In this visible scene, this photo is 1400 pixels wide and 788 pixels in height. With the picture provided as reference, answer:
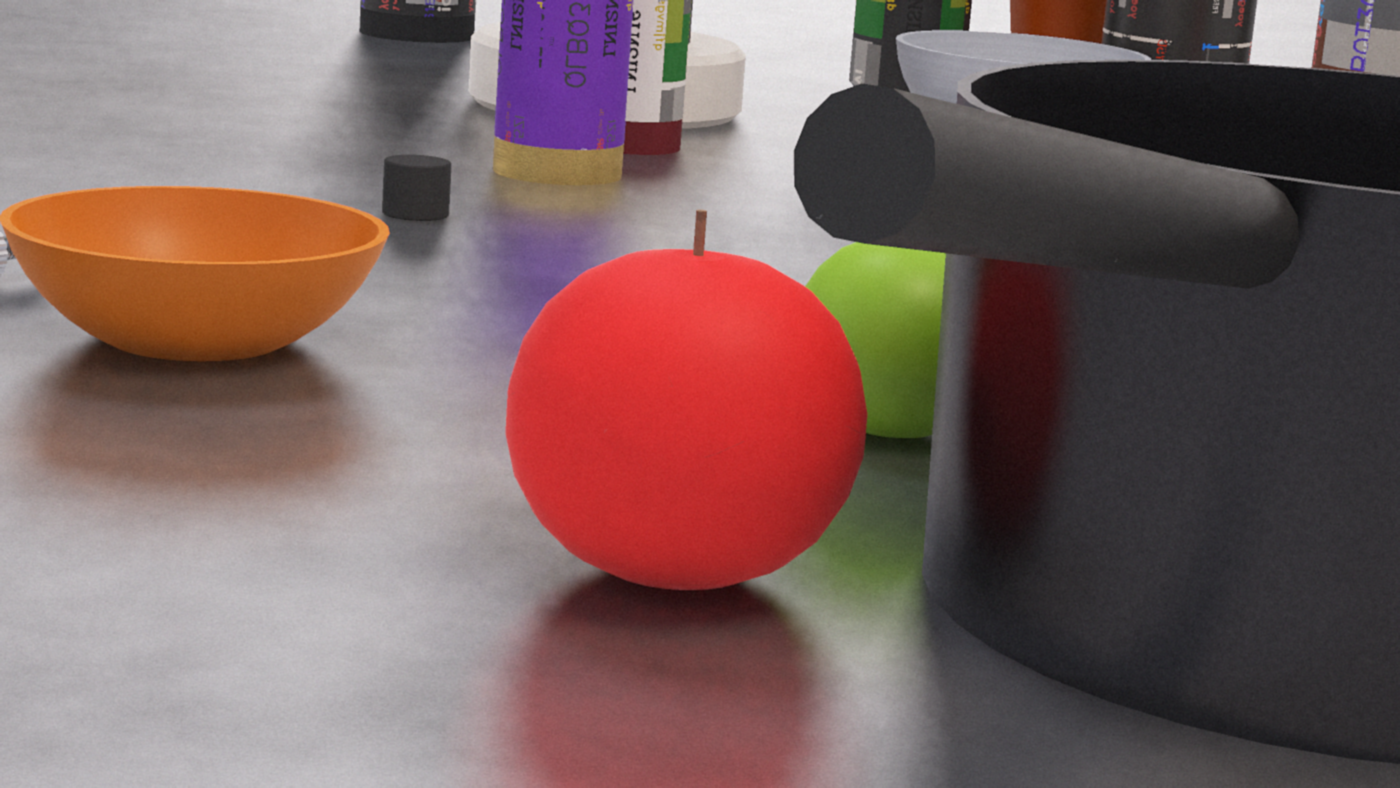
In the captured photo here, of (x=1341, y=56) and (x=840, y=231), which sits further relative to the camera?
(x=1341, y=56)

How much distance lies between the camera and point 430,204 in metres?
0.97

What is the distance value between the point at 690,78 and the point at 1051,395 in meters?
0.71

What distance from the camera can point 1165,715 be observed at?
1.724ft

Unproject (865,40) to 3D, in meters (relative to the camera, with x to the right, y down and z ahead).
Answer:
(0.089, -0.191, 1.376)

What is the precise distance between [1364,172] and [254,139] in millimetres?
579

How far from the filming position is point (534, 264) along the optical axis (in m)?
0.91

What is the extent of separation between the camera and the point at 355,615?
1.804ft

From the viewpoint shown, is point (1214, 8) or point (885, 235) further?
point (1214, 8)

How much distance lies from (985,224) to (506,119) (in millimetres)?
718

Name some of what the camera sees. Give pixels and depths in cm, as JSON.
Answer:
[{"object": "bowl", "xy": [193, 292], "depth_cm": 71.2}]

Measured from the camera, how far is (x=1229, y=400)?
50.4 cm

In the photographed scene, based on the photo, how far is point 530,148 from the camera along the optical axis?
1061 millimetres

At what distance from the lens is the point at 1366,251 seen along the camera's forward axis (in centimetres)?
48.6

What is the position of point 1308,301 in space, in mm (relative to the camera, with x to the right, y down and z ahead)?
(118, -18, 492)

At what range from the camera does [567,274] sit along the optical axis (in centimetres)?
89.6

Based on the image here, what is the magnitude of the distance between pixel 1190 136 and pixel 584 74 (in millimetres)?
428

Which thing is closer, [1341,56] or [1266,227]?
[1266,227]
